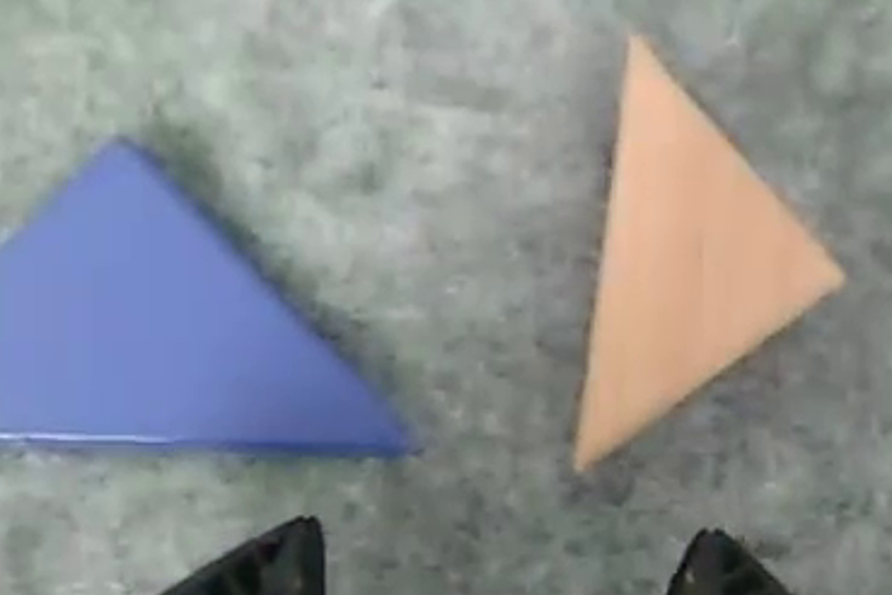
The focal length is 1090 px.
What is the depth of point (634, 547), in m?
0.128
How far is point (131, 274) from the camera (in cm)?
11.8
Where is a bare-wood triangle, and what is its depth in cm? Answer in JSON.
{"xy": [694, 272], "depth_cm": 11.8}
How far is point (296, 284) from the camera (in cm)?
12.5
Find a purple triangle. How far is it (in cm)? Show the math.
Location: (114, 344)
Edges: (108, 442), (115, 143)
Span in pixels = √((115 − 108)² + (442 − 143)²) = 299 px
True span ≈ 3.3 cm
Distance from the camera = focal length × true span ÷ span in pixels = 1090 × 3.3 ÷ 299 = 12.0 cm
